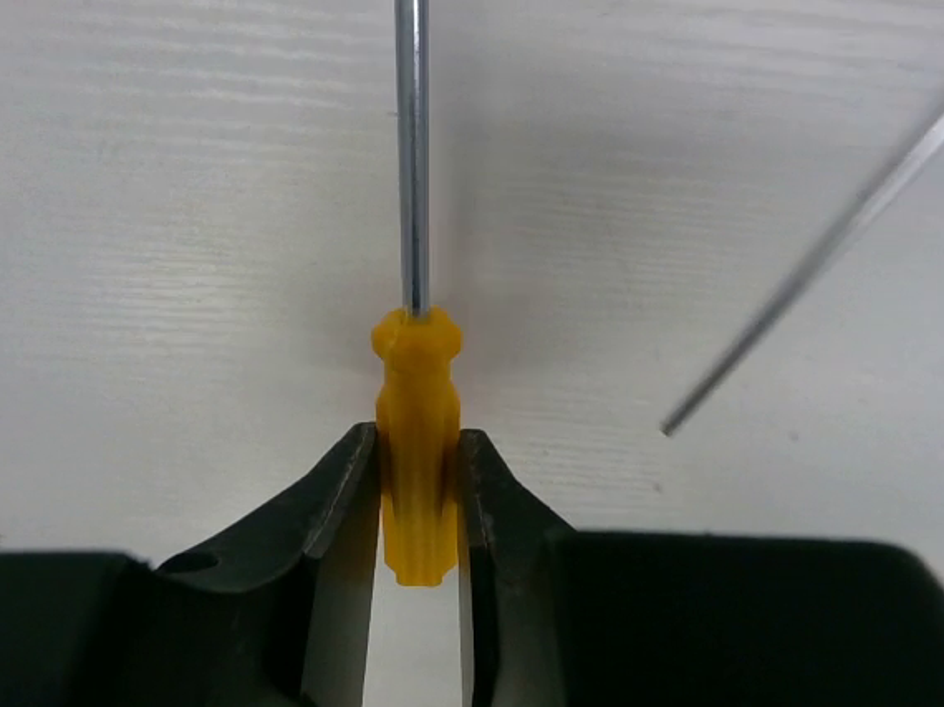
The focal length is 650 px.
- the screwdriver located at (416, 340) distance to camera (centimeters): 12
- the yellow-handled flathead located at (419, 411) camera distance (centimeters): 13
